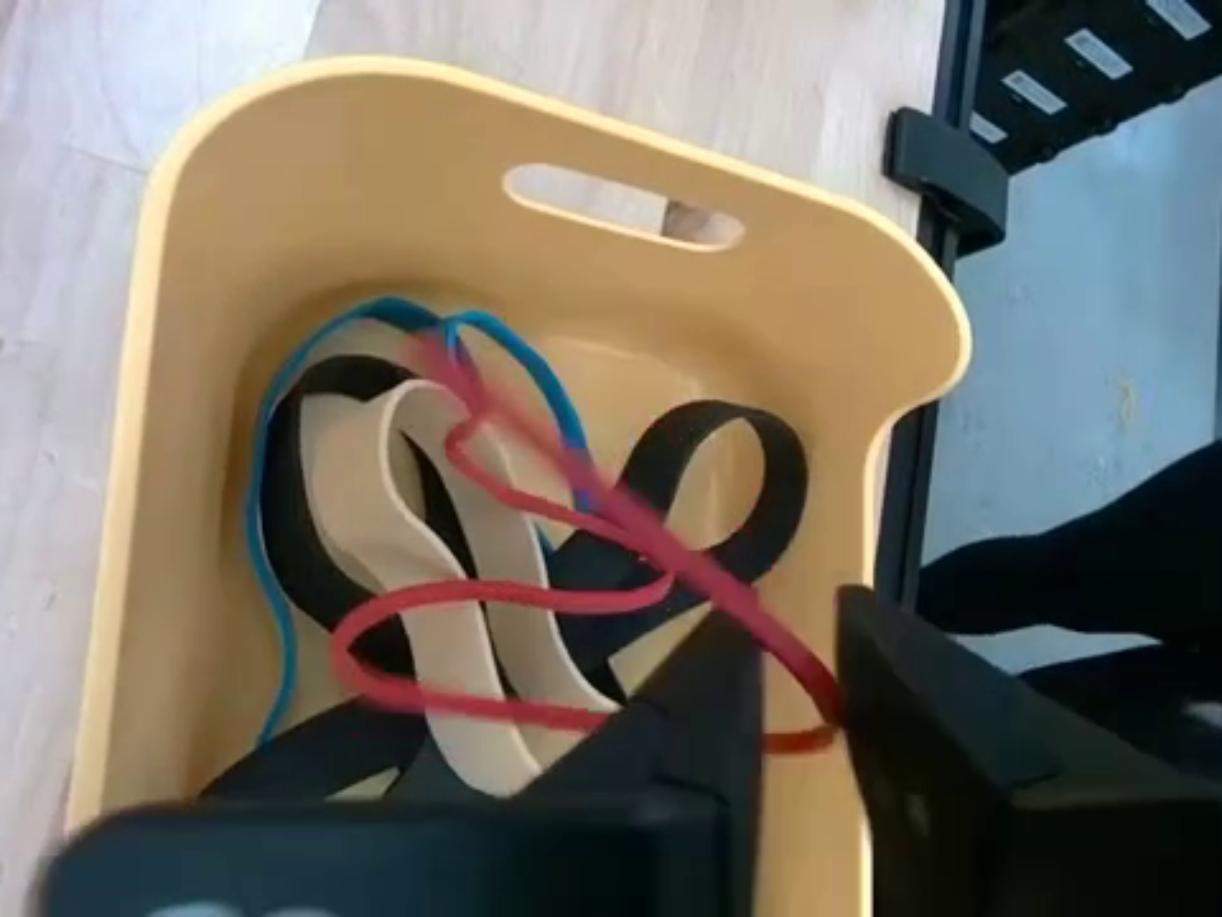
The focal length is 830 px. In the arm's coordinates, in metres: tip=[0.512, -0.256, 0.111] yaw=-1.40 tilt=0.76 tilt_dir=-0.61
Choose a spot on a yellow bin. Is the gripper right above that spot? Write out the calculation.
Yellow bin: pixel (329, 202)
Where the gripper would land: (588, 608)
Error right in the image ≈ -0.054 m
Error up in the image ≈ 0.065 m
Image right, in the arm's axes = (cos(yaw), sin(yaw)) = (cos(-1.40), sin(-1.40)) = (0.170, -0.985)
Image up, in the arm's axes = (-sin(yaw), cos(yaw)) = (0.985, 0.170)
Move = error right × image right + error up × image up = -0.054 × (0.170, -0.985) + 0.065 × (0.985, 0.170) = (0.055, 0.064) m
New position = tip + move = (0.512, -0.256) + (0.055, 0.064) = (0.567, -0.192) m
Length of the move = √(0.055² + 0.064²) = 0.084 m
Lined up (within 0.02 m)? 0.084 ≥ 0.02, so no
